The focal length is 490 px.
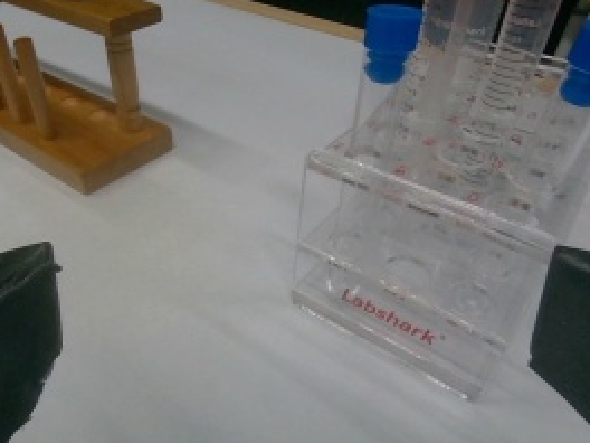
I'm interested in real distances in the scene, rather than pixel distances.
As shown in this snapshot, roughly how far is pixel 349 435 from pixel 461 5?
149 mm

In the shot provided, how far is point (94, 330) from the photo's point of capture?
0.612ft

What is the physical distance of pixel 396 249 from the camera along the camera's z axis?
6.51 inches

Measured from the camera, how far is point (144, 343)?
7.24 inches

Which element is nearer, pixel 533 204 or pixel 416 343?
pixel 533 204

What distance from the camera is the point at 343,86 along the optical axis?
39.5cm

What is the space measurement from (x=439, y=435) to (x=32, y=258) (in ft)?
0.478

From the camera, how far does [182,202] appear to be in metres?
0.258

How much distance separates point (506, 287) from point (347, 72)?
30.2cm

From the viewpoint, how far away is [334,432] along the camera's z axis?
0.163 m

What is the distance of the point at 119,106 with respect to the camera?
0.271 m

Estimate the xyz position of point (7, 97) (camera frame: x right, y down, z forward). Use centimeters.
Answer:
(-16.8, -7.3, 26.9)

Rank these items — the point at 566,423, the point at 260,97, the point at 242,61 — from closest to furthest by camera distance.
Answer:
the point at 566,423 < the point at 260,97 < the point at 242,61

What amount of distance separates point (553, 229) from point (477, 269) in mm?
24

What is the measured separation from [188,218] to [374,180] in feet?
0.397

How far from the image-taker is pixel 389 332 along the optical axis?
0.184m

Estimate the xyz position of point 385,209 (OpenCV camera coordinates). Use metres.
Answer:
(0.028, -0.004, 0.160)

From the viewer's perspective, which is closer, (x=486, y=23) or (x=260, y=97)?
(x=486, y=23)

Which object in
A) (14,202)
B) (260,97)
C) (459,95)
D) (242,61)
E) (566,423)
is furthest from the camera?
(242,61)

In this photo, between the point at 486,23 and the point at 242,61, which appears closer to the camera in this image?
the point at 486,23

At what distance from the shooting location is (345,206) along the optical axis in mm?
169

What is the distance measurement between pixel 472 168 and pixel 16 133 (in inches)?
9.78

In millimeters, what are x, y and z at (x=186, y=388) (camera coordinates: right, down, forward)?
(-39, 60, 171)
